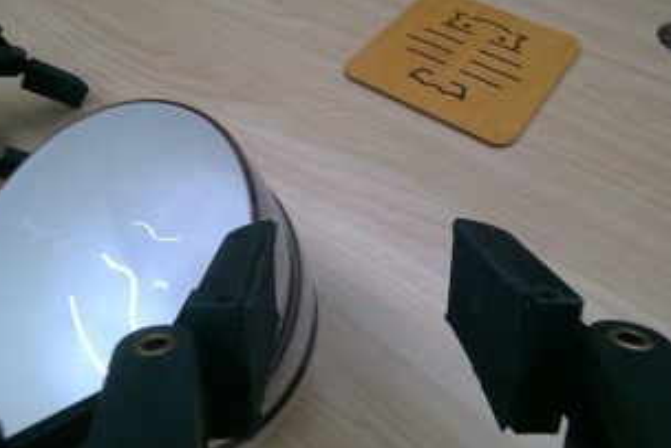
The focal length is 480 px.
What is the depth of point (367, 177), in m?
0.32
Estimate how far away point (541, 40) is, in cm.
38.2
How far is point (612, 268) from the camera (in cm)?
27.4
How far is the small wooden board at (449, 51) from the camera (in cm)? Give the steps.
Actual size ≈ 13.7 cm
Edges: (391, 24), (544, 96)
Size in pixels = √((544 - 391)² + (96 - 24)²) = 169 px
Distance = focal length × actual size / size in pixels = 480 × 13.7 / 169 = 38.9 cm
